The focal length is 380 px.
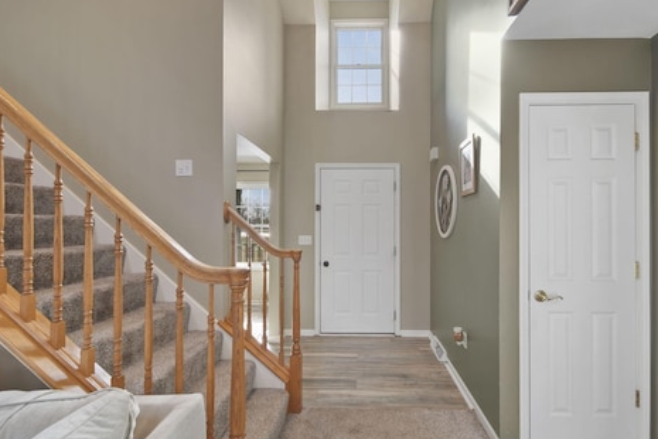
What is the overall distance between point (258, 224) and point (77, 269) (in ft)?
11.8

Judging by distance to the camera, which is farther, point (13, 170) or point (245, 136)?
point (245, 136)

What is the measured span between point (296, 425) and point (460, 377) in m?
1.36

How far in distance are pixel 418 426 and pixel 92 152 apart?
9.40 feet

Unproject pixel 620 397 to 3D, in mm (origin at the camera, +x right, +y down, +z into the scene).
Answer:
(1677, 1019, 2052)

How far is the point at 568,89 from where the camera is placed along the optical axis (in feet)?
6.91

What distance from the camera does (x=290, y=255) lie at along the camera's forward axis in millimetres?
2710

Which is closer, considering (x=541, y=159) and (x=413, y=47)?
(x=541, y=159)

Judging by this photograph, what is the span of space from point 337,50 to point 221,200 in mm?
3208

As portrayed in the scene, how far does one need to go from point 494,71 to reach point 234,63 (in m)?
1.84

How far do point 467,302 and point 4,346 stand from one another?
2.62m

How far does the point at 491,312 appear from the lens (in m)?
2.27

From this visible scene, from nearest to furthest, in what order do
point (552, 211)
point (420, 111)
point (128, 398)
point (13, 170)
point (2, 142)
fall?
point (128, 398) → point (2, 142) → point (552, 211) → point (13, 170) → point (420, 111)

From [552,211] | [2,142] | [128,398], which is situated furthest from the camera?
[552,211]

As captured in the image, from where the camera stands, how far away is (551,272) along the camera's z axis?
2.11 meters

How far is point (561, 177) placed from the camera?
2114 millimetres

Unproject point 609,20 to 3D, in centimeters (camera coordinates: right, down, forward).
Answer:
(147, -104, 191)

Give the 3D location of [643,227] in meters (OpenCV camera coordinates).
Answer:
(1.78, 0.04, 2.03)

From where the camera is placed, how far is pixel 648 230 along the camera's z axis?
2026 mm

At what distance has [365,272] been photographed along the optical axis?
4.51 m

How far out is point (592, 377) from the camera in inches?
81.6

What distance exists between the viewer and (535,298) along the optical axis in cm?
211
